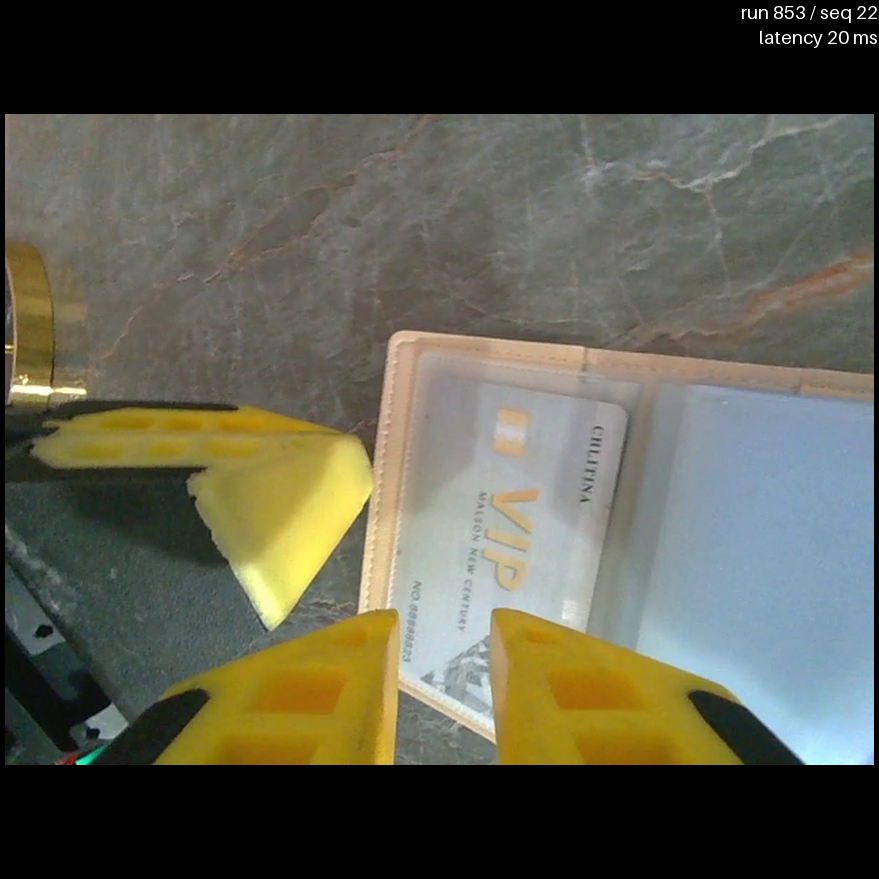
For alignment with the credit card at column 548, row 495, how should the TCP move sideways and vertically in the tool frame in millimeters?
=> right by 24 and up by 4
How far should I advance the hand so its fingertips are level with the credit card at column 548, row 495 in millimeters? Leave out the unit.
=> 40
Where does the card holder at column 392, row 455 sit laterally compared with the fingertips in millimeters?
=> left by 16
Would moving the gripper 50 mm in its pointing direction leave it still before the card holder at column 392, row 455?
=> Yes
